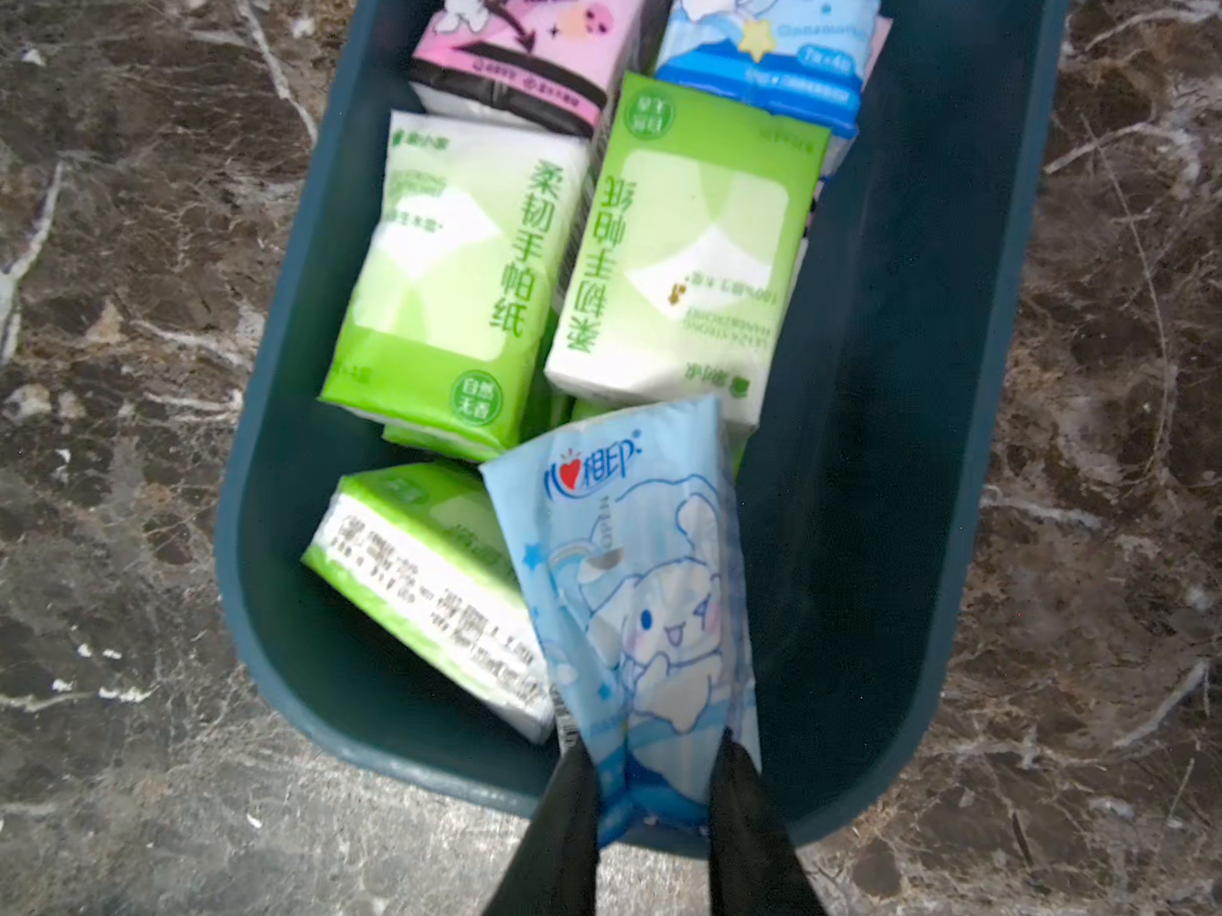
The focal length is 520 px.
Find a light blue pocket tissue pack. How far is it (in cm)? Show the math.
Position in the image: (616, 496)
Edges: (540, 641), (745, 606)
Size in pixels = √((745 − 540)² + (641 − 606)²) = 208 px
Physical size ≈ 3.9 cm
Depth = focal length × physical size ÷ size in pixels = 520 × 3.9 ÷ 208 = 9.8 cm
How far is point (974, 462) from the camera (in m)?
0.116
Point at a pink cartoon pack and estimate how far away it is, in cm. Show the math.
Position in the image: (514, 58)
Edges: (422, 36), (623, 68)
Size in pixels = √((623 − 422)² + (68 − 36)²) = 204 px
Physical size ≈ 5.3 cm
Depth = focal length × physical size ÷ size in pixels = 520 × 5.3 ÷ 204 = 13.5 cm
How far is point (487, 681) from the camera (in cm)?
12.4
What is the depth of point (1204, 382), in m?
0.186
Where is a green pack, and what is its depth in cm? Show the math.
Position in the image: (432, 371)
Edges: (365, 260), (549, 305)
Size in pixels = √((549 − 365)² + (305 − 260)²) = 189 px
Physical size ≈ 4.5 cm
Depth = focal length × physical size ÷ size in pixels = 520 × 4.5 ÷ 189 = 12.4 cm
